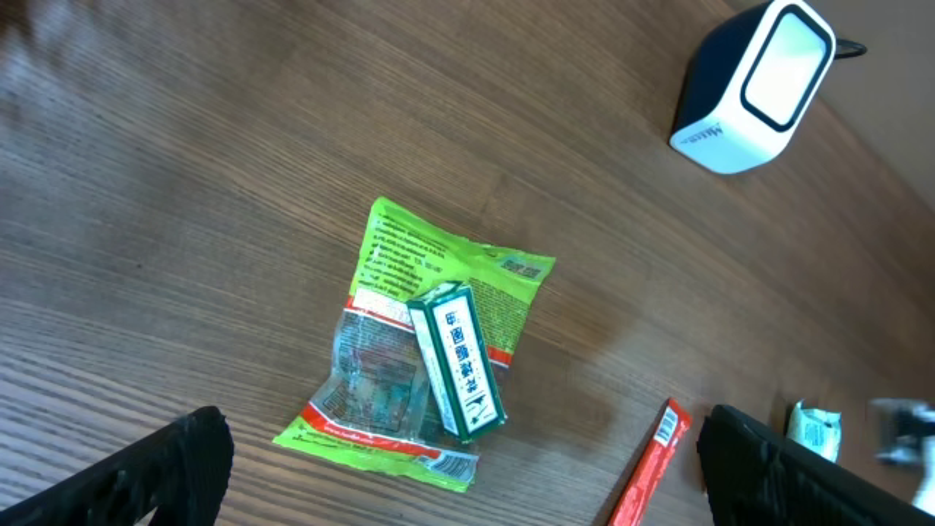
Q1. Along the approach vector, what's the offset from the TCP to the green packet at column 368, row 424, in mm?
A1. 140 mm

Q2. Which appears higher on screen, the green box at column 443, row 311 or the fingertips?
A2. the green box at column 443, row 311

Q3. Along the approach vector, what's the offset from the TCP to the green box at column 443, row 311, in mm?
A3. 172 mm

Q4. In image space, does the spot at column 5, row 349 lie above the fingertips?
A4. yes

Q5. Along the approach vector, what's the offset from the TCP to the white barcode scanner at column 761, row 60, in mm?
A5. 336 mm

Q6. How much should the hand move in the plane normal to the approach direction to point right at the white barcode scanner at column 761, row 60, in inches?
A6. right 9.2 in, up 2.1 in

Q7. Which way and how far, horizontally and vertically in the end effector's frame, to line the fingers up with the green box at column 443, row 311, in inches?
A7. left 0.6 in, down 3.1 in

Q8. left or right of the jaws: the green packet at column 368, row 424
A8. left

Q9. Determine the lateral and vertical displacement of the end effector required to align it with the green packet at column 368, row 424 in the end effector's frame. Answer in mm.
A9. left 59 mm, down 137 mm

